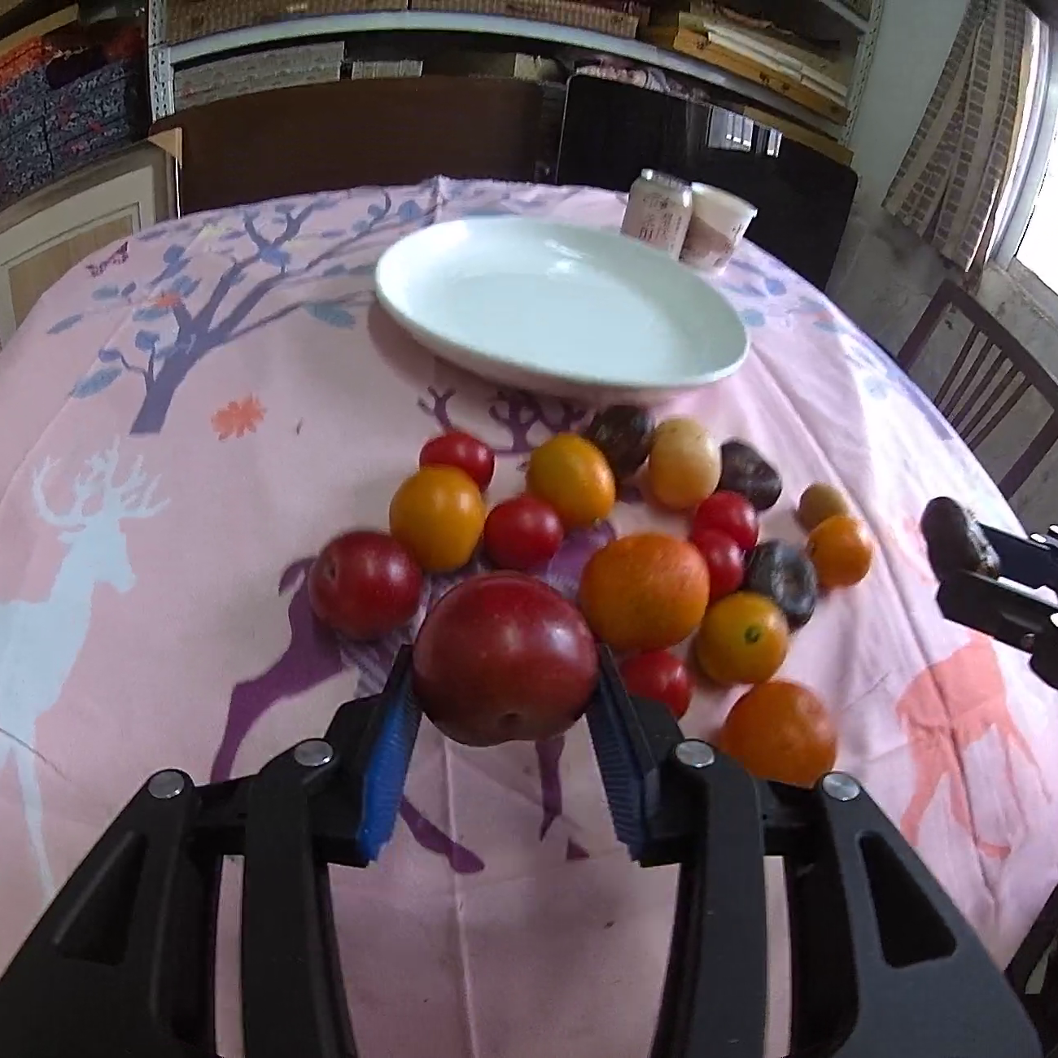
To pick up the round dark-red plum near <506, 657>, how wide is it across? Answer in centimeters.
Around 3.9 centimeters across.

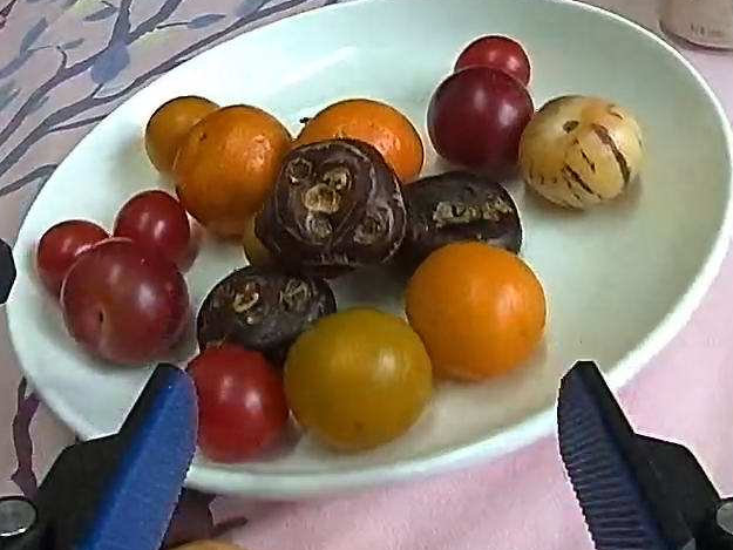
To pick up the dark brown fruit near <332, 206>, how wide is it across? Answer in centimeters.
Around 4.1 centimeters across.

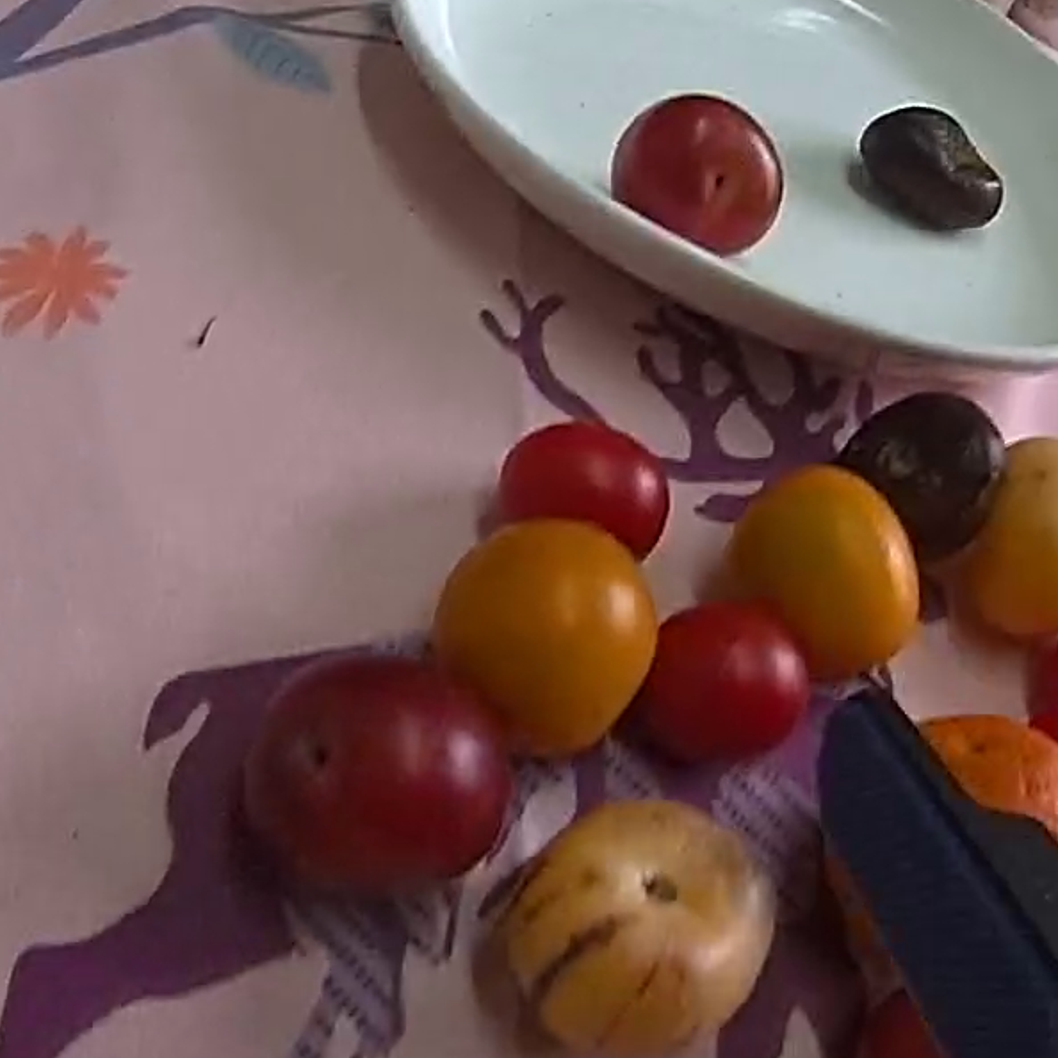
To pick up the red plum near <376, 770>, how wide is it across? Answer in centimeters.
Around 4.0 centimeters across.

